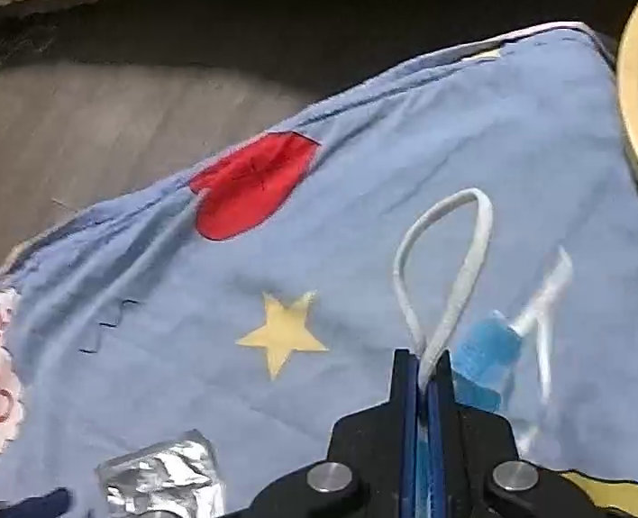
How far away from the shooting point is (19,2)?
1.253 metres

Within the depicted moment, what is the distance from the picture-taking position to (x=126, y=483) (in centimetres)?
31.4

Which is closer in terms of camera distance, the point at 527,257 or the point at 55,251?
the point at 527,257

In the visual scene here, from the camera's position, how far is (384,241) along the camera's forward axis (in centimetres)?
29.7

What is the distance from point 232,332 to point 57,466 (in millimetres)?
177

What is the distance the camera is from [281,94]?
74.1cm

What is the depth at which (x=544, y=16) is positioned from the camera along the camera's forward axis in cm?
59.3

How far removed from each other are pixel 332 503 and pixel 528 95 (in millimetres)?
268

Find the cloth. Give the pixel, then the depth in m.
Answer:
[337, 206], 0.320 m

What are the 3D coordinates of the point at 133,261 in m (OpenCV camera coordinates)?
(-0.131, 0.003, 0.376)

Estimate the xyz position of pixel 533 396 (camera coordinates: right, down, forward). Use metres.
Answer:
(0.093, 0.063, 0.229)

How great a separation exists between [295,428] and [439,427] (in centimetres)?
19.7

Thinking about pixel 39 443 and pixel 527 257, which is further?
pixel 39 443

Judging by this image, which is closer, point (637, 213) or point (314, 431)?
point (637, 213)

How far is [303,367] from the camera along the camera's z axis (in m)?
0.293

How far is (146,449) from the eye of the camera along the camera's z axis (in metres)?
0.318

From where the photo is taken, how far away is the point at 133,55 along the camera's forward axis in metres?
0.988

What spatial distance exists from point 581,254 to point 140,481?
28.2 centimetres

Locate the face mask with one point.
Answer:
[488, 358]
